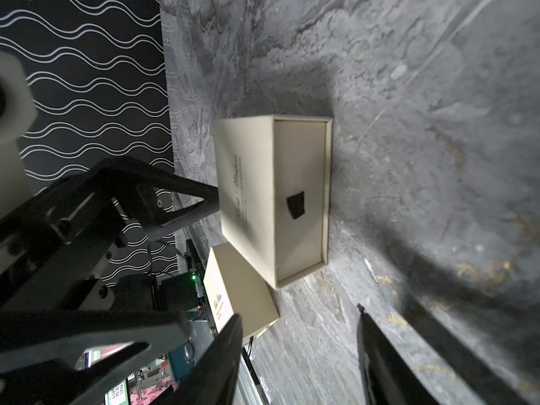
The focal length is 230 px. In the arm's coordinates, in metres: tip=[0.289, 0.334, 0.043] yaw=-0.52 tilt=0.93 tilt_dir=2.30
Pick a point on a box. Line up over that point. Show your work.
Box: pixel (271, 151)
Where the gripper would land: (358, 294)
Error right in the picture ≈ -0.020 m
Error up in the picture ≈ 0.068 m
Picture right, in the arm's axes = (cos(yaw), sin(yaw)) = (cos(-0.52), sin(-0.52)) = (0.868, -0.497)
Picture up, in the arm's axes = (-sin(yaw), cos(yaw)) = (0.497, 0.868)
Move = error right * picture right + error up * picture up = -0.020 * (0.868, -0.497) + 0.068 * (0.497, 0.868) = (0.016, 0.069) m
Goal = tip + move = (0.289, 0.334) + (0.016, 0.069) = (0.305, 0.403) m
Distance to move = sqrt(0.016^2 + 0.069^2) = 0.071 m
Lined up to begin with (within 0.02 m)? 0.071 >= 0.02, so no
